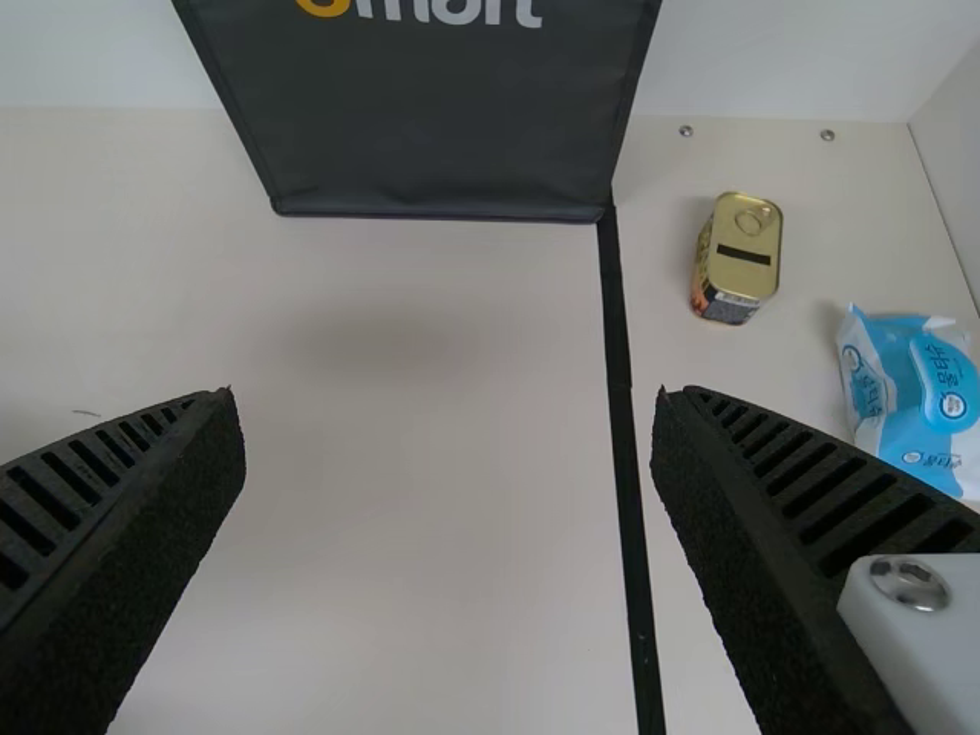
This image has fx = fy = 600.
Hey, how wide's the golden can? 61 millimeters.
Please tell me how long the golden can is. 109 millimeters.
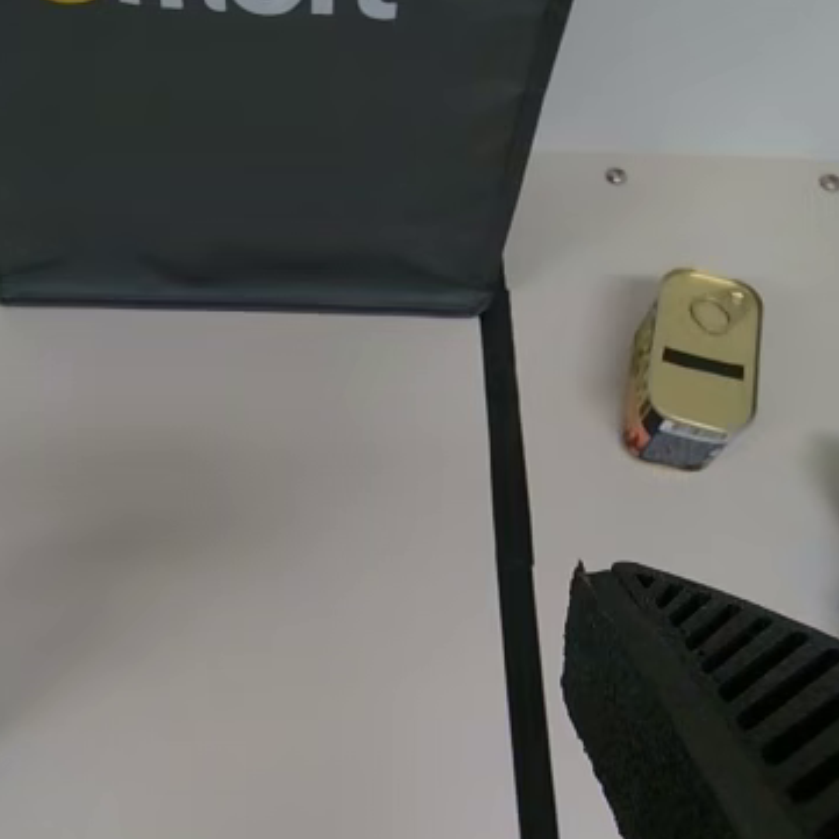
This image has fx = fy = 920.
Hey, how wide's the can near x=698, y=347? 61 millimeters.
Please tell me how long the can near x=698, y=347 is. 109 millimeters.
